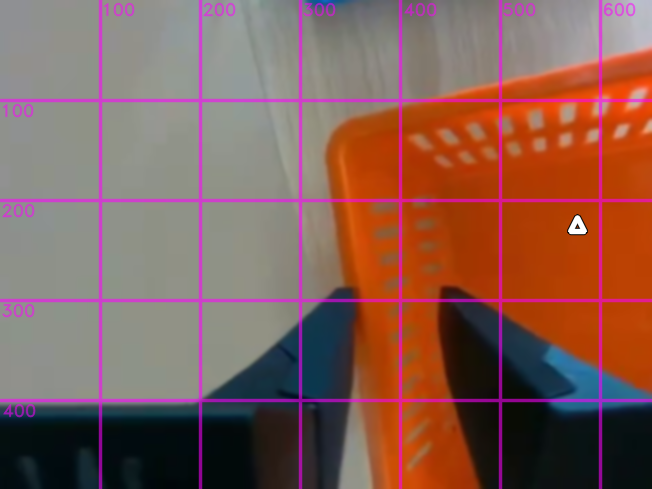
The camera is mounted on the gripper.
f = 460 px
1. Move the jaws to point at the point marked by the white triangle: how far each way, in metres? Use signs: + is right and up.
0.069, 0.001
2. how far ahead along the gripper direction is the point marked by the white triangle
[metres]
0.067
